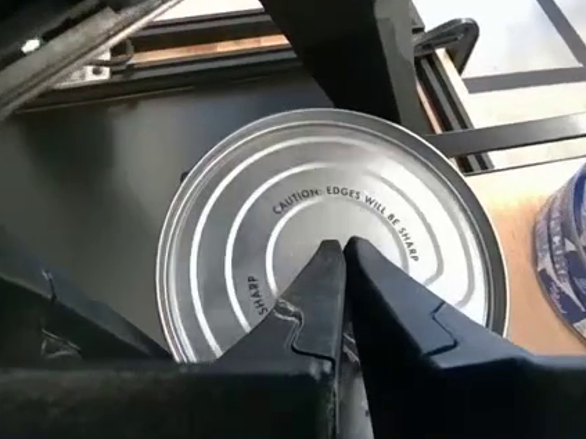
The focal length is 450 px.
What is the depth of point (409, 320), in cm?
6.9
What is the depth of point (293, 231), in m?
0.12
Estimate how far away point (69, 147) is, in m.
0.32
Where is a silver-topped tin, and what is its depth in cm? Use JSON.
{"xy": [319, 175], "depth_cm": 12.2}
